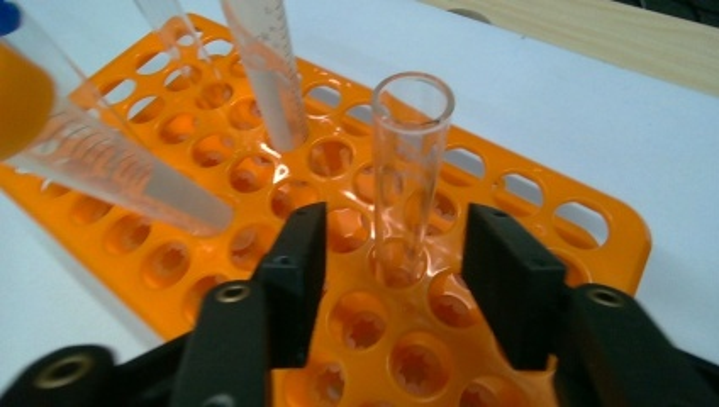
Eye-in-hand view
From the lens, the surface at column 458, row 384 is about 4.1 inches away.
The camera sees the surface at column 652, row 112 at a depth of 7.8 inches.
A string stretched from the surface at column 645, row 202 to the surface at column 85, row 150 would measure 8.5 inches.
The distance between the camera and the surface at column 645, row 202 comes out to 6.8 inches.
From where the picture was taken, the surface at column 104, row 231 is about 5.4 inches away.
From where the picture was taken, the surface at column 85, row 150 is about 3.0 inches away.
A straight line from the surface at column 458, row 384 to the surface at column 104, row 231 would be 5.3 inches long.
